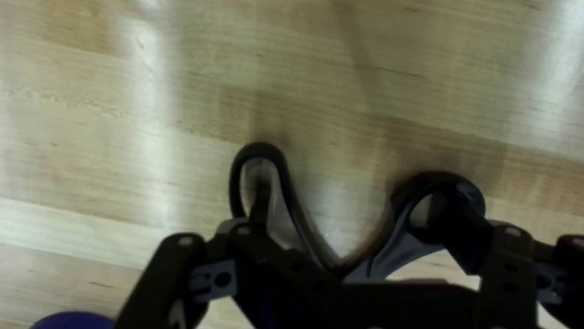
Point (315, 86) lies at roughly 142 millimeters from the camera.
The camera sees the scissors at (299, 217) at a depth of 158 millimeters.
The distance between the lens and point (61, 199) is 163 millimeters.
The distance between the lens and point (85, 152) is 155 millimeters.
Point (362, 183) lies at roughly 156 millimeters from the camera.
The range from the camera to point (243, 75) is 142 millimeters.
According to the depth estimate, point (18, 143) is 155 millimeters from the camera.
